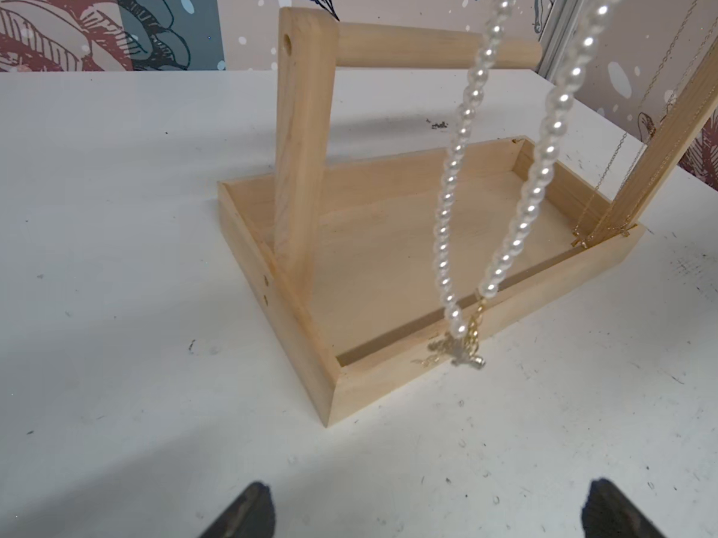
How much distance separates the camera from the spot at (630, 286)? Answer in centimetres.
Answer:
31.4
What is the depth value of the spot at (451, 488)? Answer in centimetres.
Answer:
19.1
I want to know how far the spot at (201, 368) is from the camera. Answer in centimetres.
Answer:
22.1
In terms of distance from the camera, does the spot at (182, 39) exceed the spot at (634, 495)?
Answer:
Yes
I want to know how far the spot at (182, 39) is from the spot at (51, 453). Answer in centimetres.
Answer:
40.0
How far is the spot at (51, 453) from me, looking through this camera? Answer in centimetres.
Answer:
18.8
For this image, determine the depth of the spot at (14, 293). Answer in centimetres.
Answer:
23.8
